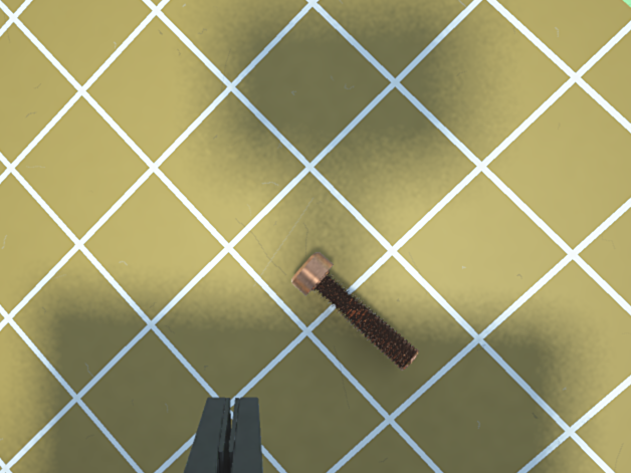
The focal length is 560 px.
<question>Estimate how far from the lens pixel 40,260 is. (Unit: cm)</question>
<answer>18.0</answer>
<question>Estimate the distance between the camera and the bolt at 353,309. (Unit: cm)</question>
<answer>16.0</answer>
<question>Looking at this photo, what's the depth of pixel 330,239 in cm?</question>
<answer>17.0</answer>
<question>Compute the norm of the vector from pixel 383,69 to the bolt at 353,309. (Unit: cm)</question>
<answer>7.2</answer>
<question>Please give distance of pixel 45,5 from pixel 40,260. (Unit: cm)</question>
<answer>8.5</answer>
